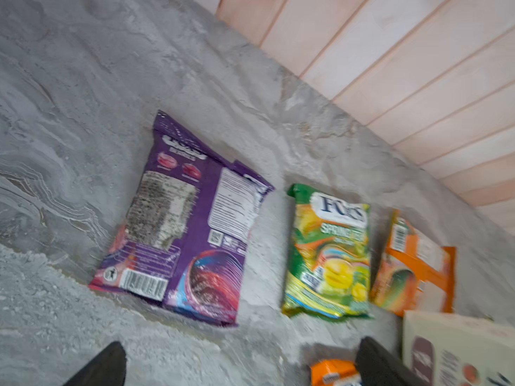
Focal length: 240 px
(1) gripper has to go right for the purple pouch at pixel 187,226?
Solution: no
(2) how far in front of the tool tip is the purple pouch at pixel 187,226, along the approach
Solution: 0.118 meters ahead.
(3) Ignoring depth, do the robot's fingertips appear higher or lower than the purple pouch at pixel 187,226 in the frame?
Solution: The robot's fingertips are lower in the frame.
